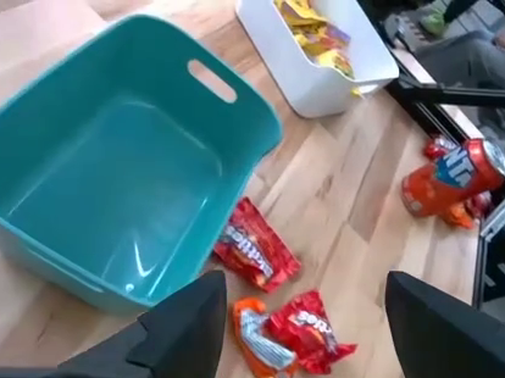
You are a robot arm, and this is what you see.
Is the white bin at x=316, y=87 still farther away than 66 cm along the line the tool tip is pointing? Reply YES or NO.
NO.
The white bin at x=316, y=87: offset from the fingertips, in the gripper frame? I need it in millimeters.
Right by 36 mm, up by 47 mm and forward by 373 mm.
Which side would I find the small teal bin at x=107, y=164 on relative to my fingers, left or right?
Left.
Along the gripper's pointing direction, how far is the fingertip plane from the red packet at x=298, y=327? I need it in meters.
0.190 m.
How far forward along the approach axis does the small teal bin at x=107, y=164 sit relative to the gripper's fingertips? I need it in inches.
8.3 in.
